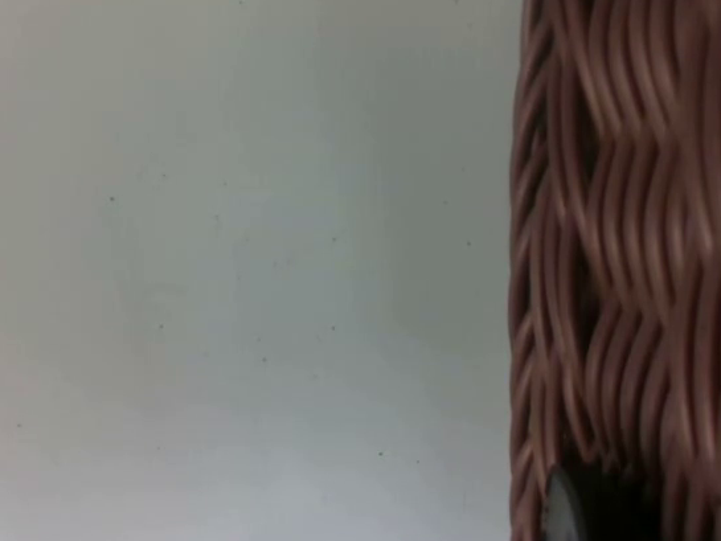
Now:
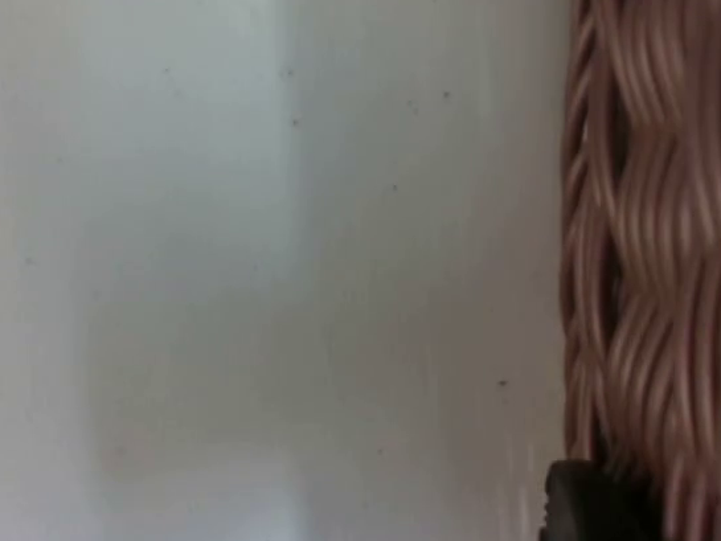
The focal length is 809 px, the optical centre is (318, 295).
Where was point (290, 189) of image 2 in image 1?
[246, 414]
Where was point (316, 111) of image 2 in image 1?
[252, 379]
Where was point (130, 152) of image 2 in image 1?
[177, 418]
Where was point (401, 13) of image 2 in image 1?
[283, 328]
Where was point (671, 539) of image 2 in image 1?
on the gripper
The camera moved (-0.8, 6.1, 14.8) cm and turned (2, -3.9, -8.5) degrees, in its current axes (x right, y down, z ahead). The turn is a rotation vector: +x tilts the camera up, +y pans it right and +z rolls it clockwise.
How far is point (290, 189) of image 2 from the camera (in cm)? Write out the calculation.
In image 1: (246, 414)
Lens distortion: small
With the camera's turn undone = (246, 414) rotated by (-2, 3.9, 8.5) degrees = (282, 434)
Disparity in y = 434 − 189 = 245 px
Pixels from centre = 434 − 295 = 139 px
Depth = (focal length × move down − pixels from centre × move ahead) ÷ disparity = (809 × 6.1 − 139 × 14.8) ÷ 245 = (4934.9 − 2057.2) ÷ 245 = 2877.7 ÷ 245 = 11.7 cm
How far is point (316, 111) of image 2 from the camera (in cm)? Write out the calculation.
In image 1: (252, 379)
Lens distortion: small
With the camera's turn undone = (252, 379) rotated by (-2, 3.9, 8.5) degrees = (293, 401)
Disparity in y = 401 − 111 = 290 px
Pixels from centre = 401 − 295 = 106 px
Depth = (focal length × move down − pixels from centre × move ahead) ÷ disparity = (809 × 6.1 − 106 × 14.8) ÷ 290 = (4934.9 − 1568.8) ÷ 290 = 3366.1 ÷ 290 = 11.6 cm
